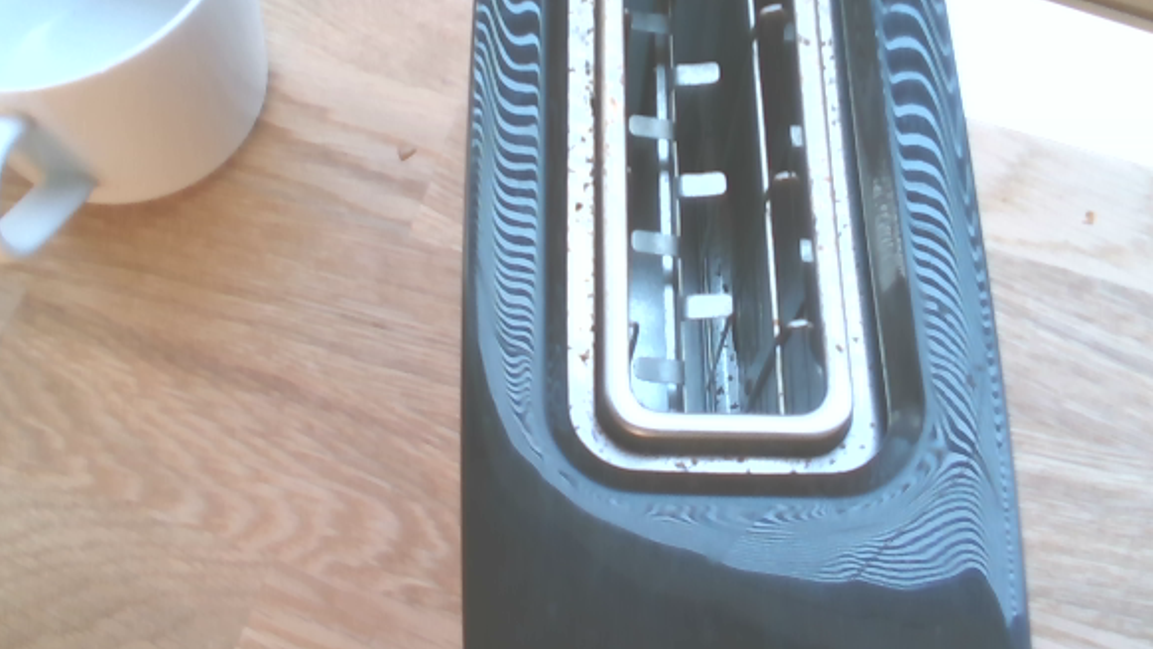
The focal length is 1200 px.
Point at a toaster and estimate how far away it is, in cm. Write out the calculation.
Position in the image: (741, 520)
Edges: (465, 254), (983, 254)
Size in the image = 983 - 465 = 518 px
Actual size: about 8.3 cm
Distance = focal length * actual size / size in the image = 1200 * 8.3 / 518 = 19.2 cm
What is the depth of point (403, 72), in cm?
38.8
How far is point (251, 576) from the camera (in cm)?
32.5
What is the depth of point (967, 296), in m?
0.191
